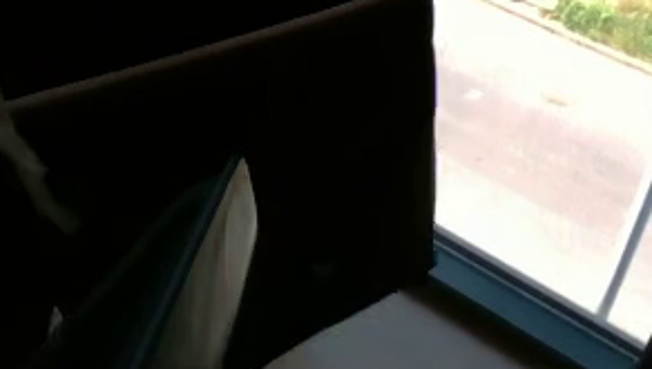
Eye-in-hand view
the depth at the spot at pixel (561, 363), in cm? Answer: approx. 114.1 centimeters
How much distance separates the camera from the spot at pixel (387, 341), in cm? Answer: approx. 119.8 centimeters
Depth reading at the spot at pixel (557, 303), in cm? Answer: approx. 123.4 centimeters
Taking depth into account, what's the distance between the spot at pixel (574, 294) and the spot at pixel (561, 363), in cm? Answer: approx. 16.4 centimeters
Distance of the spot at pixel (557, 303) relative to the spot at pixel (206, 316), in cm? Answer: approx. 121.4 centimeters
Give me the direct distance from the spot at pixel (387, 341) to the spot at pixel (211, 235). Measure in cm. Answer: approx. 111.6 centimeters
